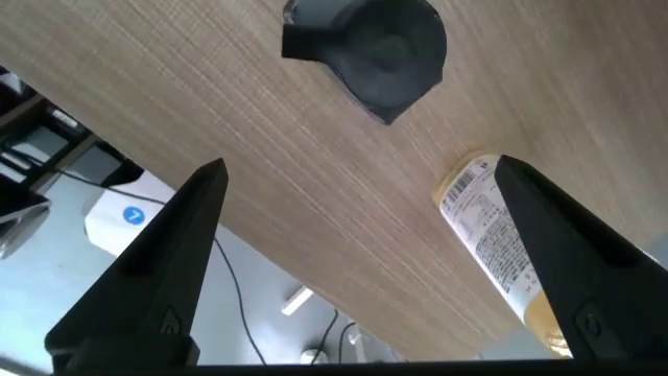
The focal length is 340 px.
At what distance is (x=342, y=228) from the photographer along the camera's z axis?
0.279 metres

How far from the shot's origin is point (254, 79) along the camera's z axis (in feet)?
0.723

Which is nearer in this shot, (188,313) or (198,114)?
(188,313)

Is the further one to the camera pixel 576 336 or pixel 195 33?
pixel 195 33

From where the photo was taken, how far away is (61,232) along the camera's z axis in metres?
1.144

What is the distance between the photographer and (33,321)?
1271mm

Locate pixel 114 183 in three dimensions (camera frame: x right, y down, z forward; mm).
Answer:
(-547, -8, 848)

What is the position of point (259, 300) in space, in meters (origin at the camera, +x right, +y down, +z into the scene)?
(-0.287, 0.448, 1.337)

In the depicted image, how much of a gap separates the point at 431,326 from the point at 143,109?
1.045 ft

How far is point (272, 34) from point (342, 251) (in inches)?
6.85

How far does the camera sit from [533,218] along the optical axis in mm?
101

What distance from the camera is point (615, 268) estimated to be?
7.3cm

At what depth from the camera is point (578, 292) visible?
83 millimetres

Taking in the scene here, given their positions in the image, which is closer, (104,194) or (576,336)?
(576,336)

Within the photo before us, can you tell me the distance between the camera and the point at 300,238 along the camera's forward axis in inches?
10.93

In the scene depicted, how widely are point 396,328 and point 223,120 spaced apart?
10.01 inches

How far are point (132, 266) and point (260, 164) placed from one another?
0.170m

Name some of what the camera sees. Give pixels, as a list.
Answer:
- labelled bottle [501, 245]
